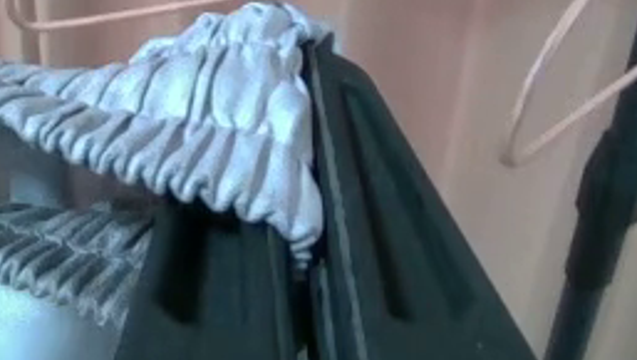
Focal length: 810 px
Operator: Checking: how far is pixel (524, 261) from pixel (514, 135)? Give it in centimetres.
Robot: ~15.9 cm
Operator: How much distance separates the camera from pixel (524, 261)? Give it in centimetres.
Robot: ~89.6 cm
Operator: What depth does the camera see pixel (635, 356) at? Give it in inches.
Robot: ~36.4 in
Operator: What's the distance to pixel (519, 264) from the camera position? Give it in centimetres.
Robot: ~89.9 cm
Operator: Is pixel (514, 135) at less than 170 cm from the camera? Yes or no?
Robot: yes
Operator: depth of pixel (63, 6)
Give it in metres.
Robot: ~0.863 m
